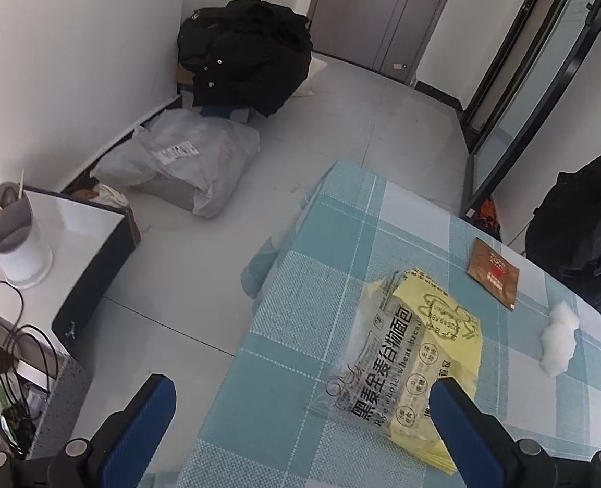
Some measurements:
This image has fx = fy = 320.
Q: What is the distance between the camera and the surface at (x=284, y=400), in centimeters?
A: 16.4
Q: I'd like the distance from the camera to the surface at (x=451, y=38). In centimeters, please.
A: 168.8
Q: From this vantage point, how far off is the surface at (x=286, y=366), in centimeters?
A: 17.7
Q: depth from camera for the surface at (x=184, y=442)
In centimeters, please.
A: 46.0
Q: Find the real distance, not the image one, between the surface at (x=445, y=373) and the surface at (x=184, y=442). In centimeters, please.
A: 49.5
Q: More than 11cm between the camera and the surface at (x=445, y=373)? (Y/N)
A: Y
